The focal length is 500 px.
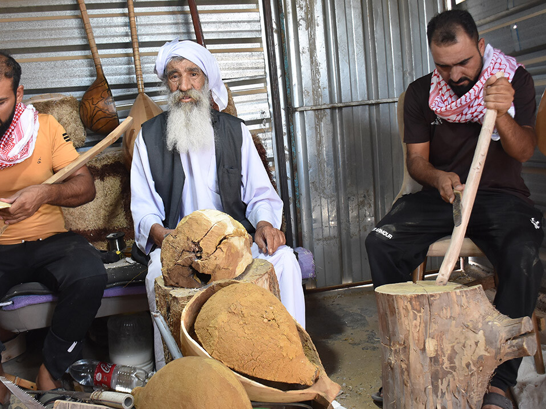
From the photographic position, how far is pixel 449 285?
220cm

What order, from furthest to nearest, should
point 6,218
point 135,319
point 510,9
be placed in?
point 510,9
point 135,319
point 6,218

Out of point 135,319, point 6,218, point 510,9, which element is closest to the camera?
point 6,218

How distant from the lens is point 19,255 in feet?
9.56

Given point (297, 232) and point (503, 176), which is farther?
point (297, 232)

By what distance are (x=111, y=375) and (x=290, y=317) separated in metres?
1.59

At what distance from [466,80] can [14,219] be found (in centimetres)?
260

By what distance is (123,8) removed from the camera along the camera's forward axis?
13.1ft

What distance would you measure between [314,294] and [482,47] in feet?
8.15

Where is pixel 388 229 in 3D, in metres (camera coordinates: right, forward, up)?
(0.67, 2.96, -0.14)

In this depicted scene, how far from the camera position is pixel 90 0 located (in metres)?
3.93

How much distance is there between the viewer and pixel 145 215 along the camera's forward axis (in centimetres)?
297

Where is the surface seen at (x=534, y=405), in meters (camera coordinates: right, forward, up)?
(1.31, 2.58, -1.01)

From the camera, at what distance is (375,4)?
4368 millimetres

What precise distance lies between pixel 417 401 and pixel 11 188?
2522 millimetres

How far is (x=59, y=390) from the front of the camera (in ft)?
6.00

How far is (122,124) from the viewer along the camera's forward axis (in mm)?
2851

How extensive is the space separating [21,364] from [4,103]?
71.0 inches

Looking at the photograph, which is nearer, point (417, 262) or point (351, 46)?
point (417, 262)

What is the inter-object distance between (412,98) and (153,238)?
1.81 meters

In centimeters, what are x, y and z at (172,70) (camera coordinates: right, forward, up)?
(-64, 316, 85)

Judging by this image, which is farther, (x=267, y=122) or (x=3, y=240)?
(x=267, y=122)

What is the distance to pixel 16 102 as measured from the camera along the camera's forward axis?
2.97 meters
